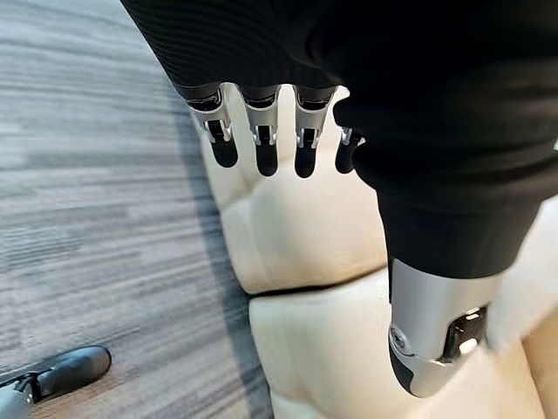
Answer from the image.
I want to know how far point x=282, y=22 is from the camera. 60 mm
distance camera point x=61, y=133 597 mm
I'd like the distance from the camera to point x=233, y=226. 675 mm
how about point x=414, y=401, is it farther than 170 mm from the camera yes
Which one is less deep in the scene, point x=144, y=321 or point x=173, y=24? point x=173, y=24
